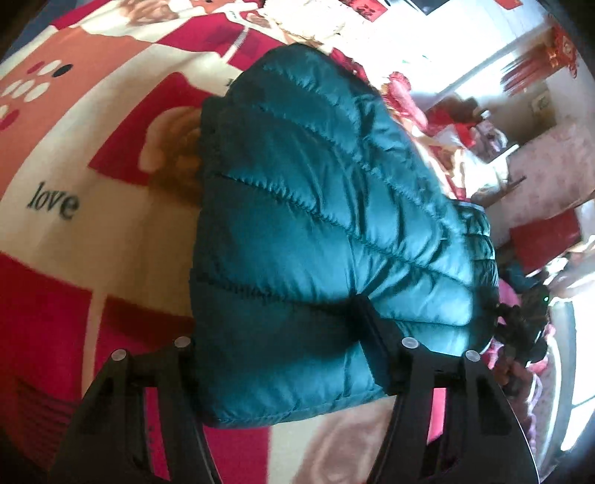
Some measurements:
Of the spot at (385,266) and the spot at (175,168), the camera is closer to the spot at (385,266).
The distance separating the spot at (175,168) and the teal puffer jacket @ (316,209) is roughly 13 centimeters.
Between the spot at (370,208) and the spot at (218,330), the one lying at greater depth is the spot at (370,208).
